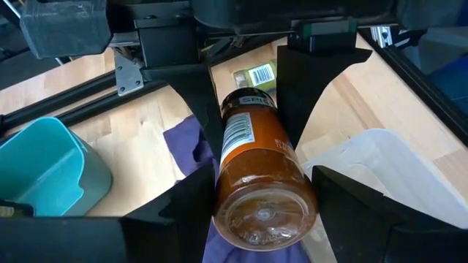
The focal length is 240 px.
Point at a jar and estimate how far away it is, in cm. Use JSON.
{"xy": [265, 210], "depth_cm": 9.2}
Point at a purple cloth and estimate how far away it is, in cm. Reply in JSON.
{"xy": [187, 143], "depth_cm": 31.8}
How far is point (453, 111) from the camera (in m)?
0.308
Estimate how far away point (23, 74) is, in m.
1.923
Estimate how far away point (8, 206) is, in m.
0.337
